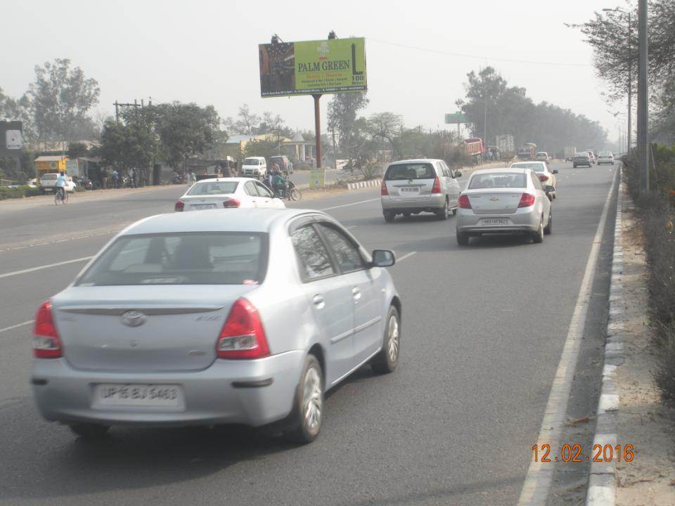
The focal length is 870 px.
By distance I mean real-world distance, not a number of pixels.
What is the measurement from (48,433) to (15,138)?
65.0m

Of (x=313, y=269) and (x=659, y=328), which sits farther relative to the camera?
(x=659, y=328)

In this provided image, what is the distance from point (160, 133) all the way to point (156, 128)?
23.5 inches

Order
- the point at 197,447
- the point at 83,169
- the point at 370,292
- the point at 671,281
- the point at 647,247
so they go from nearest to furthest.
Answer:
the point at 197,447 < the point at 370,292 < the point at 671,281 < the point at 647,247 < the point at 83,169

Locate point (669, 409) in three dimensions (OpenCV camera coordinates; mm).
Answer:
(2141, 1008, 5578)

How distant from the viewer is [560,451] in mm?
5250

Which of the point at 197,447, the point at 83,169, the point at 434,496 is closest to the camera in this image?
the point at 434,496

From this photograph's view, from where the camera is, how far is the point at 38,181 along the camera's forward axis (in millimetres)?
69062

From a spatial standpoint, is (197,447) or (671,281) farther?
(671,281)

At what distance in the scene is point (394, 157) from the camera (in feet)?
255

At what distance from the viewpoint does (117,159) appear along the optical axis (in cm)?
6675

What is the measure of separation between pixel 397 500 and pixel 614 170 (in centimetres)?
6682

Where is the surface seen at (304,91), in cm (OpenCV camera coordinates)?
(-202, -978, 5247)

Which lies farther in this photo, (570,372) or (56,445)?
(570,372)

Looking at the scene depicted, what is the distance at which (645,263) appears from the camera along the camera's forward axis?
12.4 m

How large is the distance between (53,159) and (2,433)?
7542 centimetres

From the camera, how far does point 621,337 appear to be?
25.9 ft

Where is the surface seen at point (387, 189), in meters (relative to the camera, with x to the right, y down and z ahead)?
(1.40, -1.77, 24.12)

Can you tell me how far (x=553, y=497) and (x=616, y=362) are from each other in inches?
107

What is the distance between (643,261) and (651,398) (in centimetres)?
761

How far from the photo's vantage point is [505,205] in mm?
17188

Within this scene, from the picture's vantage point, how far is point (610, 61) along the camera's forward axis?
2953 cm

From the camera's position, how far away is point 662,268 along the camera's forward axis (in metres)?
8.81
